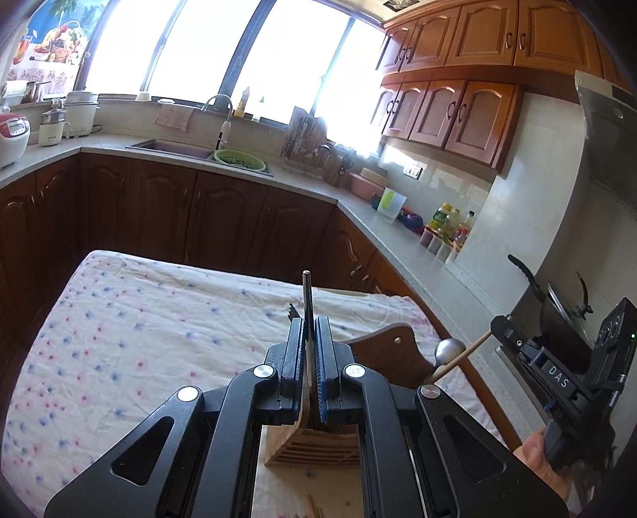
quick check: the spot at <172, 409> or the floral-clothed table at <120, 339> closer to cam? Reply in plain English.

Closer: the spot at <172, 409>

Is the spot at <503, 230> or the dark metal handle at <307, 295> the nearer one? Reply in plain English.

That's the dark metal handle at <307, 295>.

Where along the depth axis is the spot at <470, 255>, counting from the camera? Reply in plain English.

807 mm.

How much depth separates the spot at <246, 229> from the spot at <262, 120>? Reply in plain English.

Approximately 276 mm.

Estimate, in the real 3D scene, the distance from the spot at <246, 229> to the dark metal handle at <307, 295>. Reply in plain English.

1142 mm or so.

